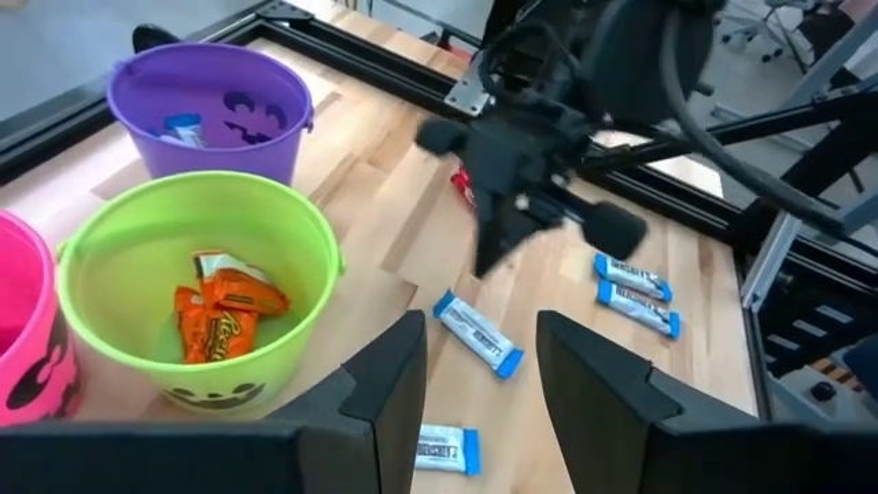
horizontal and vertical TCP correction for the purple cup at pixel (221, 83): left 0.22 m; up 0.06 m
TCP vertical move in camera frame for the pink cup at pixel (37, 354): down
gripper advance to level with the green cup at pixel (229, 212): 0.22 m
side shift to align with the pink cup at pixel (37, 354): left 0.22 m
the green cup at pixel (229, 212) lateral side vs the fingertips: left
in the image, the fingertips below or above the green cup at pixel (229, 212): below
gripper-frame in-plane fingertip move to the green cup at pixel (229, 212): left 0.17 m; down 0.03 m
